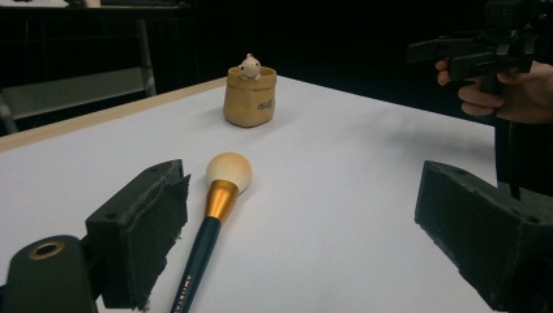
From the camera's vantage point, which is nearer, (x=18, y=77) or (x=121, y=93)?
(x=18, y=77)

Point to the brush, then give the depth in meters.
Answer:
(210,221), 0.237 meters

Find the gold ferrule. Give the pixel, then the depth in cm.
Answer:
(221,198), 25.8 cm

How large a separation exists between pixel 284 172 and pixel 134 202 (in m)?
0.277

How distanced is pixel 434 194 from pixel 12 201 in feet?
1.136

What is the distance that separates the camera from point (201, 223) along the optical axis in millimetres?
238

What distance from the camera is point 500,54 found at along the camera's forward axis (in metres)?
0.300

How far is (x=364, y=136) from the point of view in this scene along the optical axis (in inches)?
17.44

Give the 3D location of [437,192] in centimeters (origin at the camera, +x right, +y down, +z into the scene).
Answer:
(4.4, 1.0, 7.7)

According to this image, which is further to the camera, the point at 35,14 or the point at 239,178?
the point at 35,14

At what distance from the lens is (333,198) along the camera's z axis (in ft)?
0.997

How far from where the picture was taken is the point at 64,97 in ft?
4.981

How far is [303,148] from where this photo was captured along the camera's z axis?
1.298 ft

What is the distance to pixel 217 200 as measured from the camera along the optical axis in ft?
0.840

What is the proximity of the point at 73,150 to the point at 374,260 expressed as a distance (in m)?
0.363

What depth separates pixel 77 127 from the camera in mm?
444

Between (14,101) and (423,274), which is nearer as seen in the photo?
(423,274)

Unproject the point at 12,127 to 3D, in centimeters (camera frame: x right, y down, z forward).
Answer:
(-124.4, -13.9, 132.3)

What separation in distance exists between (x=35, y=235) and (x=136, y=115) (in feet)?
0.830
